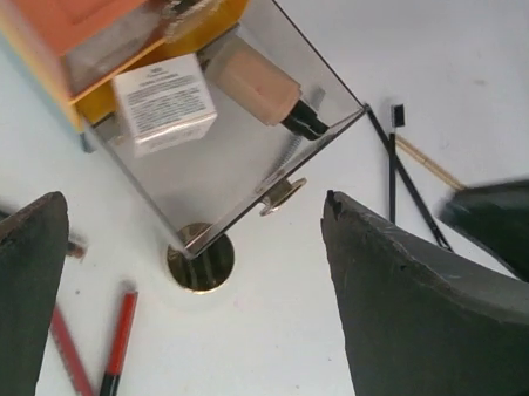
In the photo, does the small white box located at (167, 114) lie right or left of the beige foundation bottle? Left
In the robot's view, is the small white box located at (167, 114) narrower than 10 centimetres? Yes
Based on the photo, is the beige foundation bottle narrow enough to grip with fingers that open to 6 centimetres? Yes
